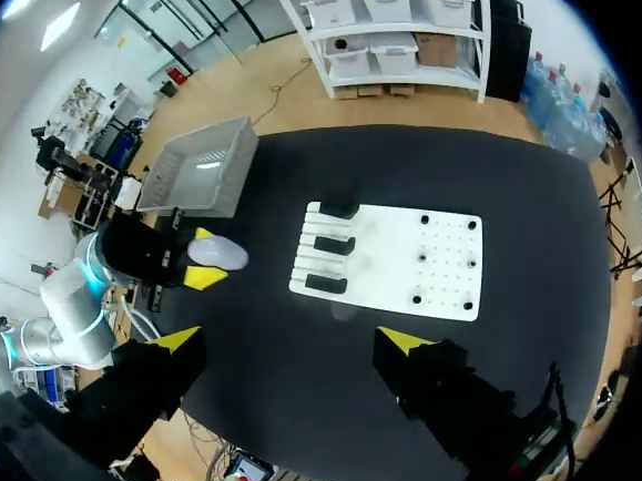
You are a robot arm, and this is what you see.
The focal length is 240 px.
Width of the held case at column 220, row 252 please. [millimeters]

27 mm

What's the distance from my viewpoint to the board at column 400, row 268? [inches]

12.4 in

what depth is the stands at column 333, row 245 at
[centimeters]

34.6 cm

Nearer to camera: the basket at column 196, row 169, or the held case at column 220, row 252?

The held case

